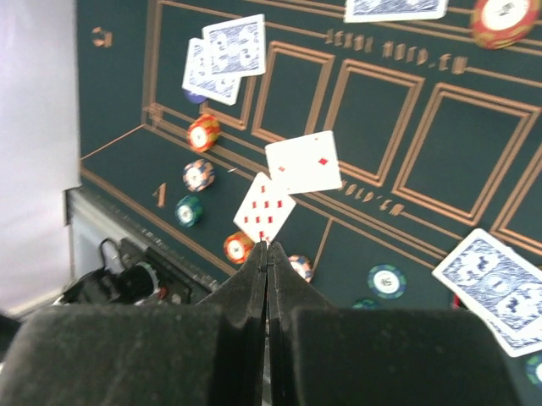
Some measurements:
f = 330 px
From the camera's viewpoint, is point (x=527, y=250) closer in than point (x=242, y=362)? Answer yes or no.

no

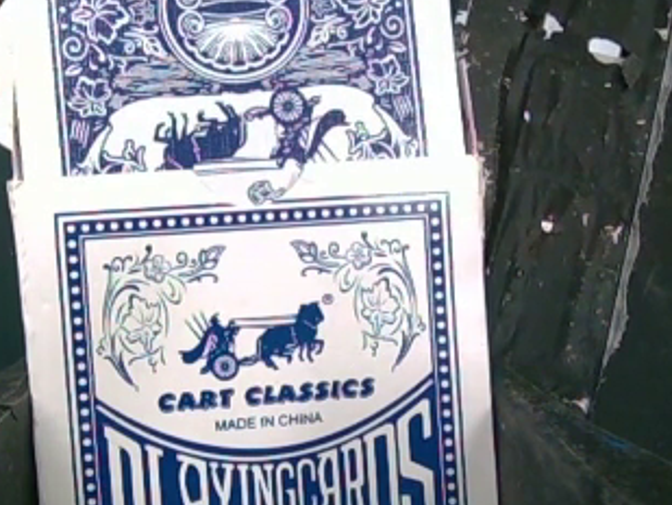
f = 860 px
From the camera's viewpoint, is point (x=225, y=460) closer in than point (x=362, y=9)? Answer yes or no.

yes

